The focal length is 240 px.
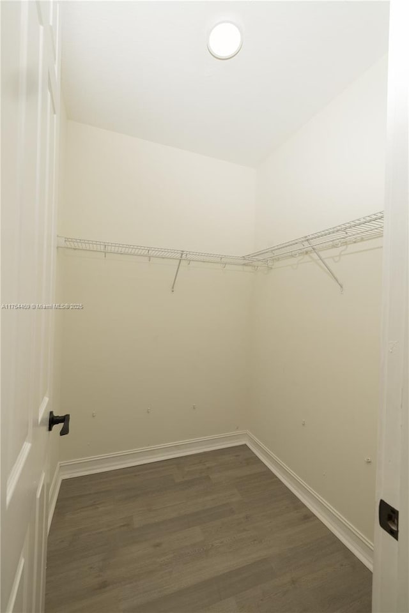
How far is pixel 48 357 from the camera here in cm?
85

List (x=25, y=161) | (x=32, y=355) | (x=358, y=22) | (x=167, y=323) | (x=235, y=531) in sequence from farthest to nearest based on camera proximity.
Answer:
(x=167, y=323), (x=235, y=531), (x=358, y=22), (x=32, y=355), (x=25, y=161)

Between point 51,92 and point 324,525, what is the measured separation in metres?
2.61

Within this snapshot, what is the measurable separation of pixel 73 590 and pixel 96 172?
2702 mm

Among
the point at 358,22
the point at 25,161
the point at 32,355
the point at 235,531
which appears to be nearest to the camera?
the point at 25,161

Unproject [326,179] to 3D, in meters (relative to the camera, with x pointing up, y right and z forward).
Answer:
(0.93, 0.89, 1.76)

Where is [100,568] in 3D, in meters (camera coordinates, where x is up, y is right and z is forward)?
(-1.42, -0.57, 1.31)

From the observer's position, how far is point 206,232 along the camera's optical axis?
7.94 ft

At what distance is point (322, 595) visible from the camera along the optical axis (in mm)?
1214

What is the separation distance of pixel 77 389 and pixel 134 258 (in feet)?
3.99

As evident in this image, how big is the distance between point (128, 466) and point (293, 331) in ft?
6.09

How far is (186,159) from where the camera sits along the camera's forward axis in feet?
7.75

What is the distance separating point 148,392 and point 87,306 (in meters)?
0.94

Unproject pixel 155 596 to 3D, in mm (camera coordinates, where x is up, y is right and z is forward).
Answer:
(-1436, -242, 1195)

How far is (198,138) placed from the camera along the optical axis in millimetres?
2170

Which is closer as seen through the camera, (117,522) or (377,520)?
(377,520)

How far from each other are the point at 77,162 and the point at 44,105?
1.61 m

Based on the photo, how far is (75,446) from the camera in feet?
6.63

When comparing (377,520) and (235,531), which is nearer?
(377,520)

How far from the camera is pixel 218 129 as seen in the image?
2.04 metres

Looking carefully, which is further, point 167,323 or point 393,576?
point 167,323

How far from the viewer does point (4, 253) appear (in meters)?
0.38

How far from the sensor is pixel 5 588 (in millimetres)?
445
